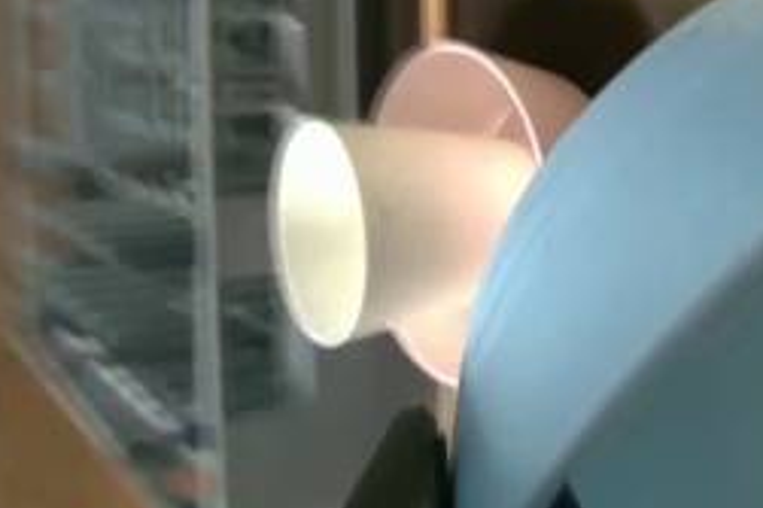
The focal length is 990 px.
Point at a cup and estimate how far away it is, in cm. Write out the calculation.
Pixel: (393, 196)
Edge pixels: (389, 324), (407, 130)
Size in the image = √((407 - 389)² + (324 - 130)²) = 195 px
True size ≈ 6.6 cm
Depth = focal length · true size / size in the image = 990 · 6.6 / 195 = 33.5 cm
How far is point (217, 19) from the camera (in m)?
0.41
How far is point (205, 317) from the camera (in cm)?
41.5
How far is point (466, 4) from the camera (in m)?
0.41
